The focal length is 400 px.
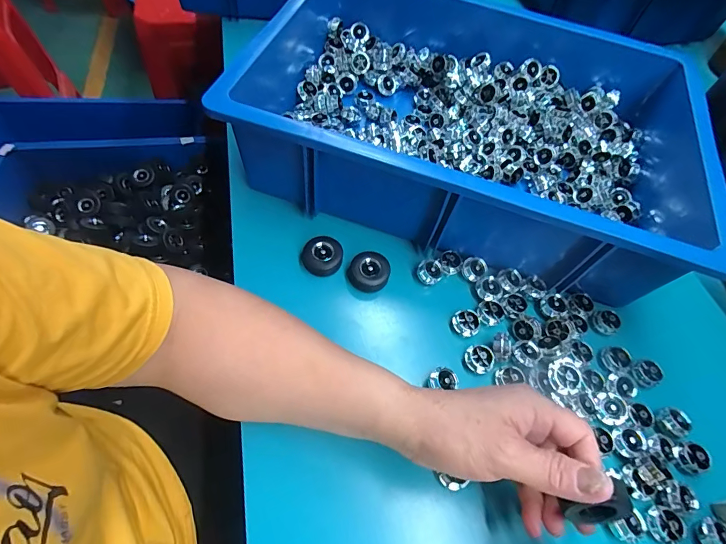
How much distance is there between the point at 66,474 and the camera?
236 mm

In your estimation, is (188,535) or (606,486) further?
(188,535)

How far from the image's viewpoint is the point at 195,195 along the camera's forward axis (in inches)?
26.08

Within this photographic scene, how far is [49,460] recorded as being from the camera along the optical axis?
224 millimetres

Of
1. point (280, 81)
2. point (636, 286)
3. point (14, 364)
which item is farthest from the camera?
point (280, 81)

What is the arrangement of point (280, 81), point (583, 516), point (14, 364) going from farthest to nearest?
1. point (280, 81)
2. point (583, 516)
3. point (14, 364)

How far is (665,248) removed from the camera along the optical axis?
1.013 feet

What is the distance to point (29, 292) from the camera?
20.6 cm

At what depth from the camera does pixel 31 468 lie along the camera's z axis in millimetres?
211

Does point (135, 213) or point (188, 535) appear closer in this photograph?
point (188, 535)

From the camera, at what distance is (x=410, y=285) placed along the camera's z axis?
0.401 m

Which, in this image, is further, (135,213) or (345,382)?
(135,213)

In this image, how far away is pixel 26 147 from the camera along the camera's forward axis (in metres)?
0.674

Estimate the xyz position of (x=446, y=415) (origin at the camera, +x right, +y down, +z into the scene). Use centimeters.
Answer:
(5.0, 8.7, 24.3)

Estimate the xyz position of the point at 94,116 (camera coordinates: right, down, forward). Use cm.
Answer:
(-85.5, -49.4, 128.0)

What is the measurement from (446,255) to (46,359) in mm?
320

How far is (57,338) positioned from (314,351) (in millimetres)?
147

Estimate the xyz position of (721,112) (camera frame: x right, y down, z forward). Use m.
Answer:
(0.389, -0.174, 0.437)

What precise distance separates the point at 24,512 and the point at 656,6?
2.997ft

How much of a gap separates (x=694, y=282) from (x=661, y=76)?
25.3 centimetres

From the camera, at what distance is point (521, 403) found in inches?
9.70

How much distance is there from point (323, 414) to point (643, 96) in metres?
0.553

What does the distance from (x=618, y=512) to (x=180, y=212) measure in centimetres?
63.3
